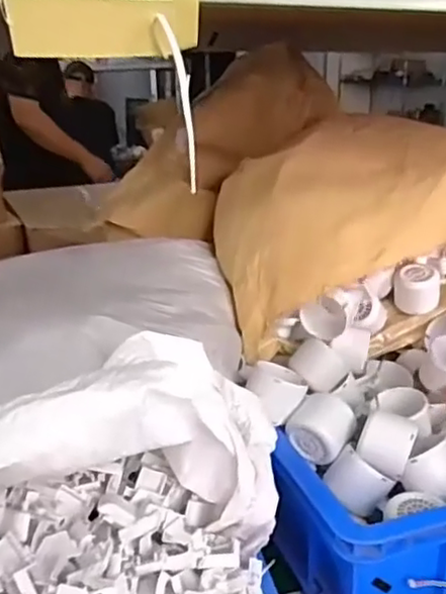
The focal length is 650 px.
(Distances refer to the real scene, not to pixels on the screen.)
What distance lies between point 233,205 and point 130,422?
499 mm

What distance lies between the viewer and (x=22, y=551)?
1.388ft

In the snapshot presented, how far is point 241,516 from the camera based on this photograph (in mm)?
458

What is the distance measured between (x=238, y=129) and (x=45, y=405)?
0.69 metres

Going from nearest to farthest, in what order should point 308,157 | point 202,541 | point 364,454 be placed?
point 202,541, point 364,454, point 308,157

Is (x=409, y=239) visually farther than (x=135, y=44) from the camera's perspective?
Yes

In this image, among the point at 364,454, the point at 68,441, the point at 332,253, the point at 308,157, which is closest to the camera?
the point at 68,441

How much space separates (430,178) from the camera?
2.558 ft

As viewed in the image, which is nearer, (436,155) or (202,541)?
(202,541)

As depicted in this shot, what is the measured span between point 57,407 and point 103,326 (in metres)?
0.16

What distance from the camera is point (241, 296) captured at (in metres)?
0.77

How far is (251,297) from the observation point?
761 millimetres

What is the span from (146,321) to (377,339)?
0.36 meters

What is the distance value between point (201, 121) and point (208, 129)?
0.056 ft

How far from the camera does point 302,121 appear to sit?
99.3 cm

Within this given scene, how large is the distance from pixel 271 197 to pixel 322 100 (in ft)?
0.89

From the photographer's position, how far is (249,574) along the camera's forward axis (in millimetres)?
471

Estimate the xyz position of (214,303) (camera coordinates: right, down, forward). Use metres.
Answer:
(-0.008, 0.008, 0.739)

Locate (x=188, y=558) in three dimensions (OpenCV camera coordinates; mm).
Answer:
(-24, 186, 456)

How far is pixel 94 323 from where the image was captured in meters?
0.55

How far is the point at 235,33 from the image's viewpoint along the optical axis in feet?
3.45

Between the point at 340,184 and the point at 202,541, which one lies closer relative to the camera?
the point at 202,541

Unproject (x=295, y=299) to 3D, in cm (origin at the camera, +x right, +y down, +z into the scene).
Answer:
(8.3, 0.3, 73.4)
